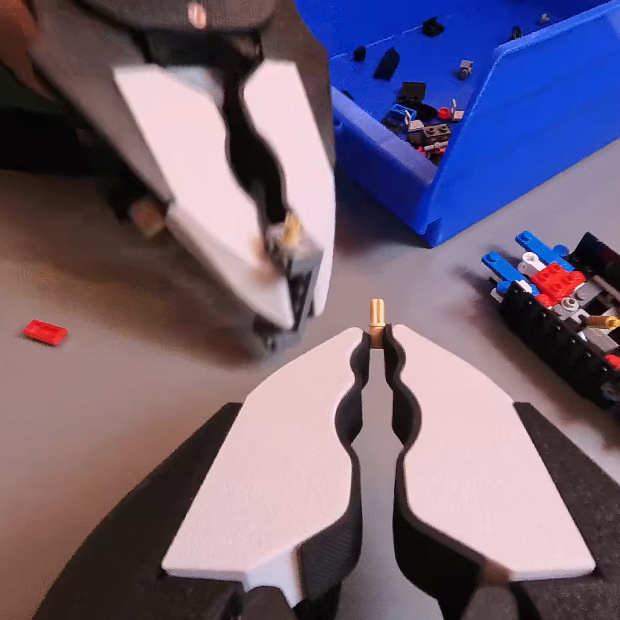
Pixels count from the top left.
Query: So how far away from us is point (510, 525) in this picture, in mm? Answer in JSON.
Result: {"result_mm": 62}
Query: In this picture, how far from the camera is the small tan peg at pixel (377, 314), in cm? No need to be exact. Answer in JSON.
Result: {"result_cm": 14}
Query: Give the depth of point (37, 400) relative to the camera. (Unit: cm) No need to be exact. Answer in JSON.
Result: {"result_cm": 20}
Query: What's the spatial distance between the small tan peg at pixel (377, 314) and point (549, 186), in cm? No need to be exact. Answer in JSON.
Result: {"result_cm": 19}
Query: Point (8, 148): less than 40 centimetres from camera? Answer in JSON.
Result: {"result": true}
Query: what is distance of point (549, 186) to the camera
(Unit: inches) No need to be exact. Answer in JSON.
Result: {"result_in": 10}
